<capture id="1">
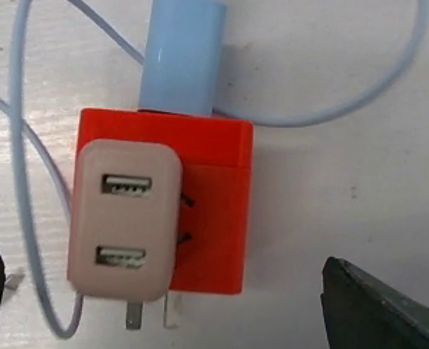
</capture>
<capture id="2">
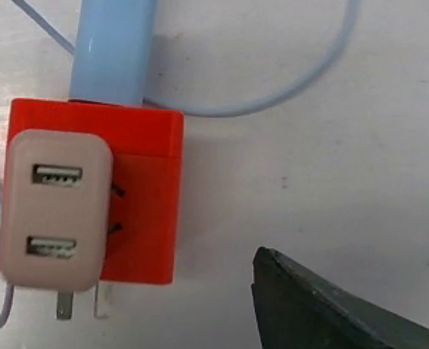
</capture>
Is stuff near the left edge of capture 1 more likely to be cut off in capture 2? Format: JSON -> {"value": "yes"}
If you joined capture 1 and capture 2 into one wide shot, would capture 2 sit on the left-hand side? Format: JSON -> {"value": "no"}
